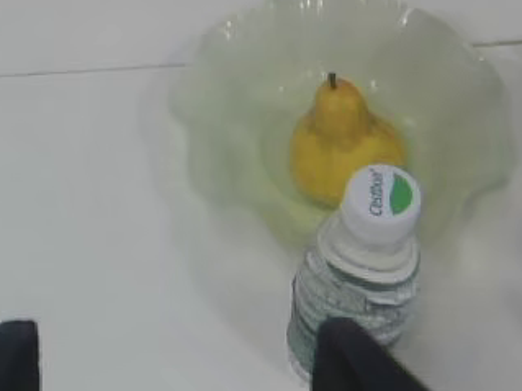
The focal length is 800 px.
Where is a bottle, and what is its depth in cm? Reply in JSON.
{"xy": [359, 274], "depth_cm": 36.7}
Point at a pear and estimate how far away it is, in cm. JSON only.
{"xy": [342, 143], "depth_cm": 49.6}
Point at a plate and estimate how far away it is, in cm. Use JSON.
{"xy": [454, 94], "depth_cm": 54.9}
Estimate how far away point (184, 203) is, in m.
0.56
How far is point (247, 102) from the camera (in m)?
0.59
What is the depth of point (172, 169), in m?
0.57
